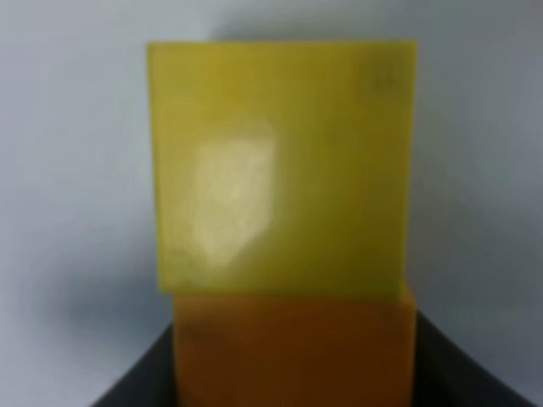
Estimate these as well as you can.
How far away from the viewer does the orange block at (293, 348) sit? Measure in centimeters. 10.0 cm.
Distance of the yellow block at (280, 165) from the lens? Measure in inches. 3.6 in.
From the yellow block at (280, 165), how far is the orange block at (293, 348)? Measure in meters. 0.036 m.
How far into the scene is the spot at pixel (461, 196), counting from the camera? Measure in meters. 0.121 m.
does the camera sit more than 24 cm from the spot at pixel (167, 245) No.
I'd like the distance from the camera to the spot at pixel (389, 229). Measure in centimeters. 9.3 cm.
